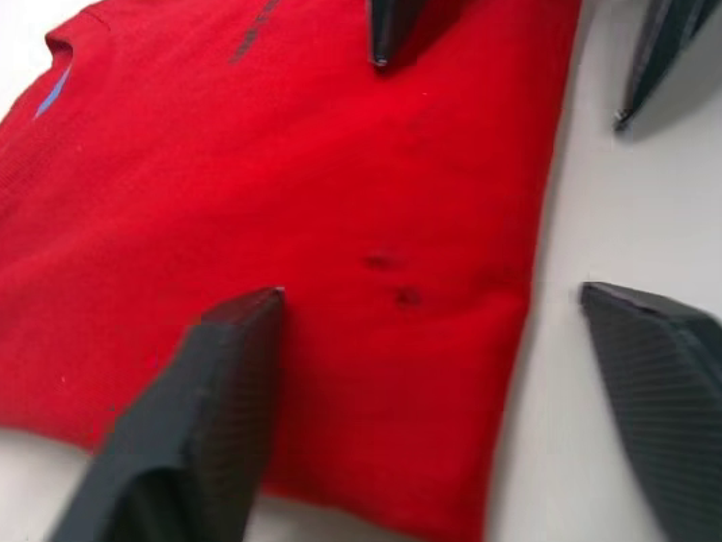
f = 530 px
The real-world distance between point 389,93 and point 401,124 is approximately 0.015 m.
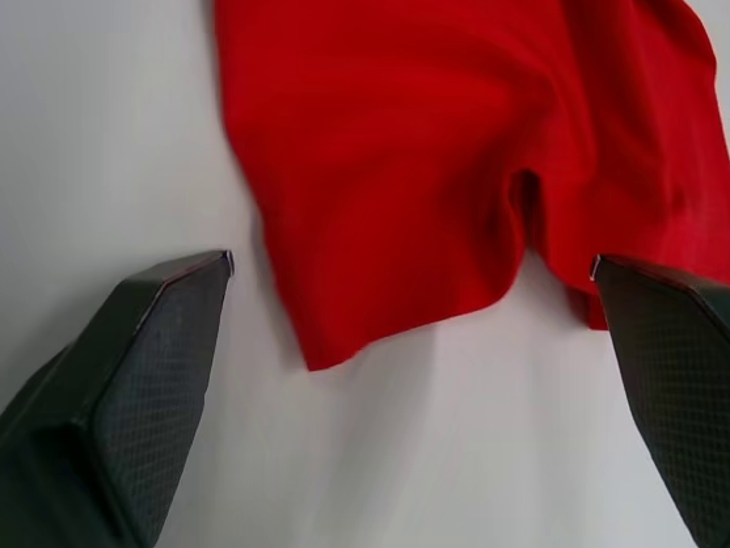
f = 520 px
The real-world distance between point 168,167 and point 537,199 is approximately 0.095 m.
